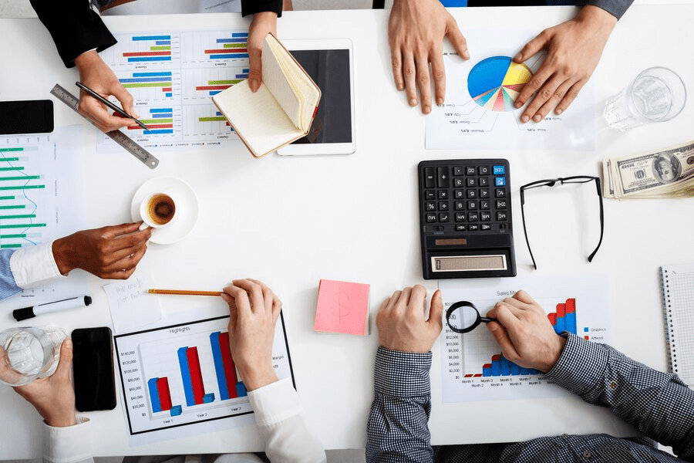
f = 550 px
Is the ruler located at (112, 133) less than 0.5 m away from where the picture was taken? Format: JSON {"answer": false}
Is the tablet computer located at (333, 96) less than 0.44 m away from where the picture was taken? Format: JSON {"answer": false}
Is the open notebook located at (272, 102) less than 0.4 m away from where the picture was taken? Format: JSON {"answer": false}
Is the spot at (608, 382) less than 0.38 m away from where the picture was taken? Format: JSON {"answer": false}
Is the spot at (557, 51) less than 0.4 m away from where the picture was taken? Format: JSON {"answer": false}
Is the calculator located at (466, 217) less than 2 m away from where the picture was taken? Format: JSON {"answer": true}
